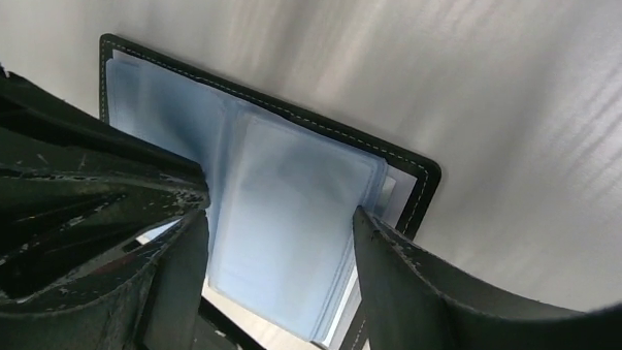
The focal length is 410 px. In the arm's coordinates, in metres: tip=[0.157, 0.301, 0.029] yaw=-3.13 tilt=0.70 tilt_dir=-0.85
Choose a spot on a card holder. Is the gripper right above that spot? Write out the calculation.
Card holder: pixel (196, 97)
Going straight down, the gripper lands at: (298, 203)
Offset right in the image ≈ -0.049 m
Offset up in the image ≈ 0.038 m
Image right, in the arm's axes = (cos(yaw), sin(yaw)) = (cos(-3.13), sin(-3.13)) = (-1.000, -0.012)
Image up, in the arm's axes = (-sin(yaw), cos(yaw)) = (0.012, -1.000)
Move = offset right × image right + offset up × image up = -0.049 × (-1.000, -0.012) + 0.038 × (0.012, -1.000) = (0.049, -0.037) m
Target = tip + move = (0.157, 0.301) + (0.049, -0.037) = (0.206, 0.264) m
Length of the move = √(0.049² + (-0.037)²) = 0.061 m
Lined up (within 0.02 m)? 0.061 ≥ 0.02, so no
